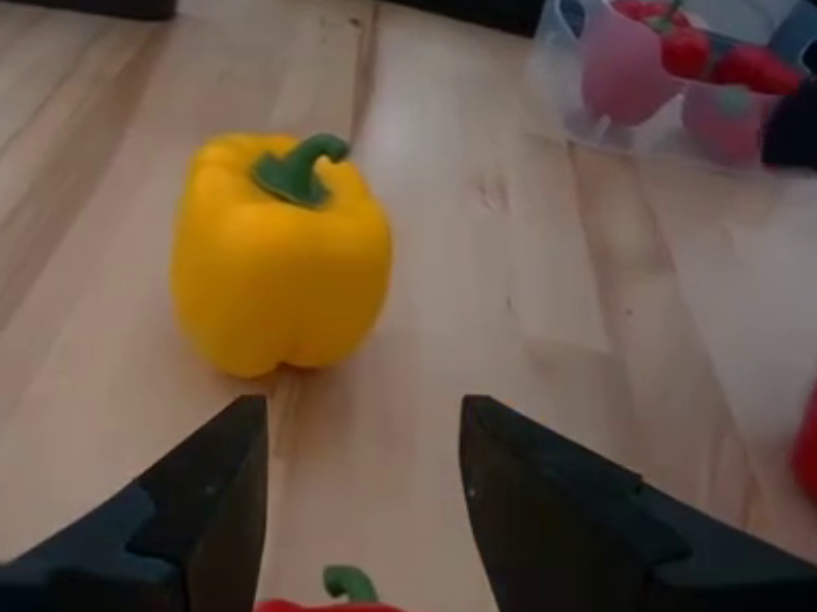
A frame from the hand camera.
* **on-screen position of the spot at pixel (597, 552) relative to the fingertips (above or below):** below
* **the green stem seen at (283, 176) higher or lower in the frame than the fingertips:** higher
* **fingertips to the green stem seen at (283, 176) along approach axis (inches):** 5
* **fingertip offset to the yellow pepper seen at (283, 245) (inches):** left 1, up 0, forward 4
